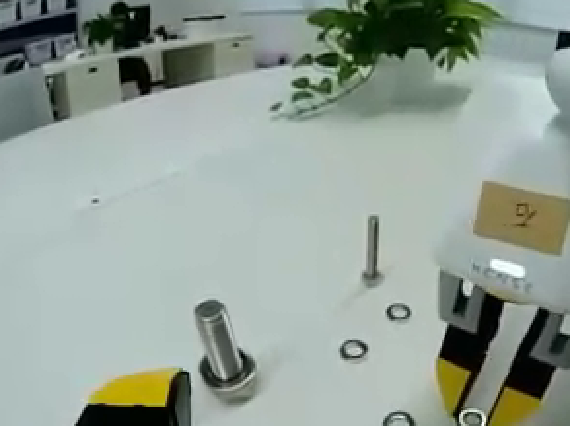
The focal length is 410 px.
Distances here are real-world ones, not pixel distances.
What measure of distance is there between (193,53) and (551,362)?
3.320m

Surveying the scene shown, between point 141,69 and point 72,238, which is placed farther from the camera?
point 141,69

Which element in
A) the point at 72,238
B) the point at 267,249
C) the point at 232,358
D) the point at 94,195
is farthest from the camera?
the point at 94,195

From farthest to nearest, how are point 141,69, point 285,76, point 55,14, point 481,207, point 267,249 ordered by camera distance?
point 55,14
point 141,69
point 285,76
point 267,249
point 481,207

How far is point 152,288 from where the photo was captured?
0.345m

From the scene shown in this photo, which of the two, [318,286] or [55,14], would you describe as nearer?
[318,286]

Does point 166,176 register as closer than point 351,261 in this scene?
No

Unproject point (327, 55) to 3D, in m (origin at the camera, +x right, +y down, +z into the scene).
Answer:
(0.079, -0.323, 0.803)

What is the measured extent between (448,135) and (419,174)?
185 mm

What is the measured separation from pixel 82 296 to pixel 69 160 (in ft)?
1.393

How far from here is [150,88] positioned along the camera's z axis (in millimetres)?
3453

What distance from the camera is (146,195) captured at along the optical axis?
0.515 m

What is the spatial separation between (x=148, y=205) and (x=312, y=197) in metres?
0.200

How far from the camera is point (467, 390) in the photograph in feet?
0.642

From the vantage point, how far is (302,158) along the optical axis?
1.938 ft

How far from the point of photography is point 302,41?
3.577 metres

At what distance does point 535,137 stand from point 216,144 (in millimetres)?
614

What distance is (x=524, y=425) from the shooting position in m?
0.190

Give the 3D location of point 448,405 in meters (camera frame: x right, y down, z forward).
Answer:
(0.086, 0.110, 0.200)

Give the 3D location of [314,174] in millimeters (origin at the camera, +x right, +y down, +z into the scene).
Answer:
(38, -51, 538)

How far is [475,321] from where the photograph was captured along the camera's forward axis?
0.177 meters

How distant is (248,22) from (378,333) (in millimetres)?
4374

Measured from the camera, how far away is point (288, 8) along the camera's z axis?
360.5 cm
